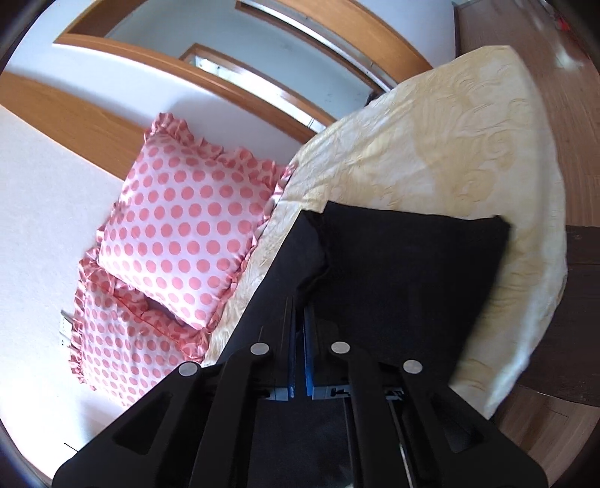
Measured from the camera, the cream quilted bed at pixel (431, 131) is 151 mm away.
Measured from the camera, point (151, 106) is 509 mm away.
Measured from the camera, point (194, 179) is 443 mm away.
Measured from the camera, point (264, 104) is 630 mm away.
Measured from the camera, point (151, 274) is 435 mm away.
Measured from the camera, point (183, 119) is 507 mm away.
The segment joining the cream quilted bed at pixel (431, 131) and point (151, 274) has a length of 543 mm.
